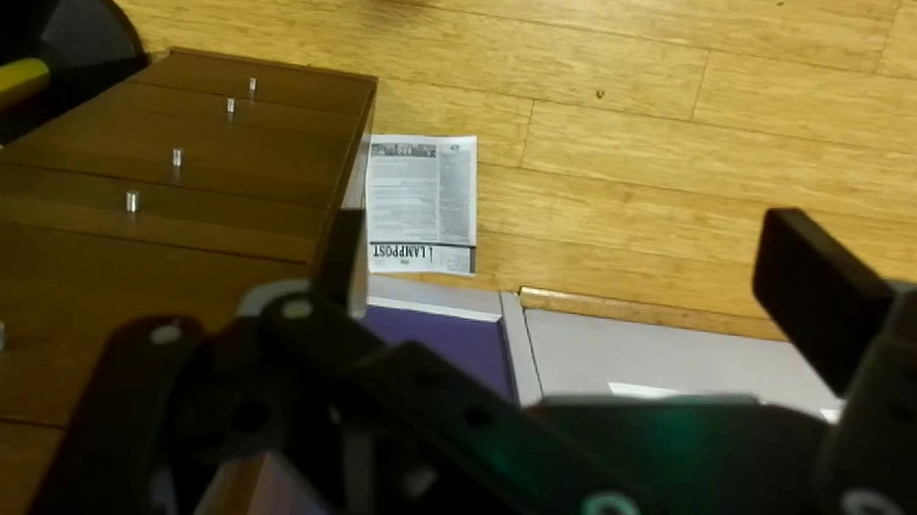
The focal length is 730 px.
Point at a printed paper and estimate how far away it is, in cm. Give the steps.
Pixel: (421, 203)
Endpoints: (420, 272), (422, 135)
Apparent size = sqrt((422 - 420)**2 + (272 - 135)**2) = 137 px
Real size ~ 28.0 cm
Distance from the camera = focal length * real size / apparent size = 730 * 28.0 / 137 = 149.2 cm
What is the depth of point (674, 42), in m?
1.308
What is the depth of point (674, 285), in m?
1.467
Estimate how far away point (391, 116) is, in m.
1.354
